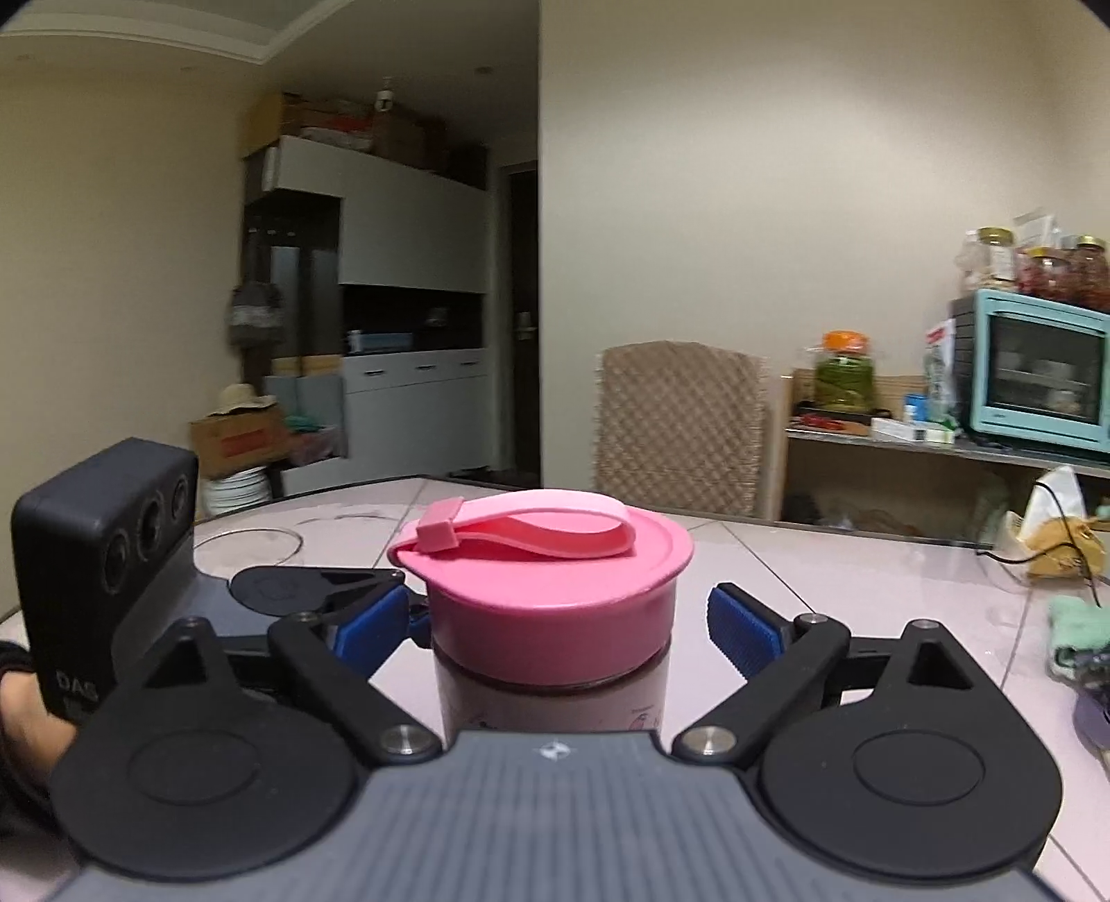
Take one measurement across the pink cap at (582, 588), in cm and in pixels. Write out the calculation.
True size ≈ 6.4 cm
Endpoints: (429, 588), (674, 588)
Size in pixels = 674 - 429 = 245 px
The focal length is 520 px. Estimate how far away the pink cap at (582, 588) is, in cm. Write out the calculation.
Distance from the camera = focal length * true size / size in pixels = 520 * 6.4 / 245 = 13.6 cm
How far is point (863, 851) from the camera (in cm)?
3.1
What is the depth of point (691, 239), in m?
1.22
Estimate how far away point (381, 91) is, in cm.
184.1
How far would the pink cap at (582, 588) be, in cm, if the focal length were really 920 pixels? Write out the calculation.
Distance from the camera = focal length * true size / size in pixels = 920 * 6.4 / 245 = 24.0 cm
